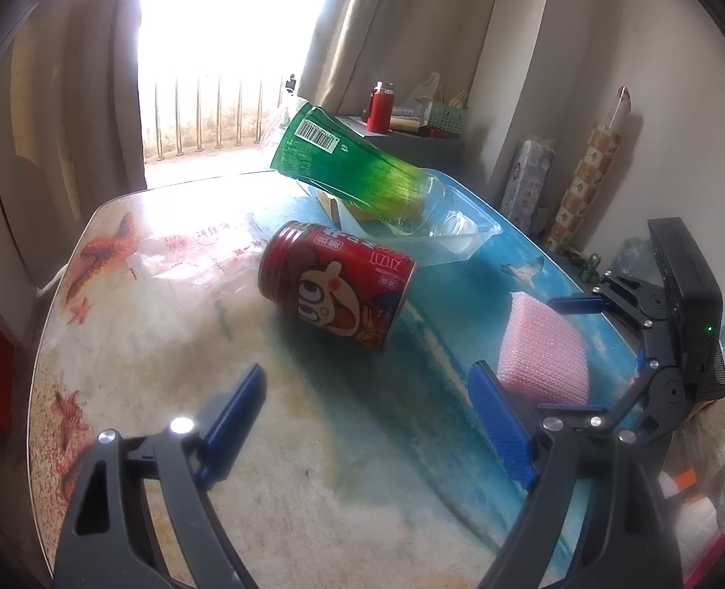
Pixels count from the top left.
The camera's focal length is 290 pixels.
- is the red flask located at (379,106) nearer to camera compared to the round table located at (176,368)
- No
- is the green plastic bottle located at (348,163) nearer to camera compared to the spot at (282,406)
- No
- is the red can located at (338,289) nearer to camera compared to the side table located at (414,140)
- Yes
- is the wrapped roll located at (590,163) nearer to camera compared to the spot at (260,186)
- No
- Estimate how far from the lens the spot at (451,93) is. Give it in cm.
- 102.8 cm
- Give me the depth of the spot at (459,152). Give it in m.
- 1.141 m
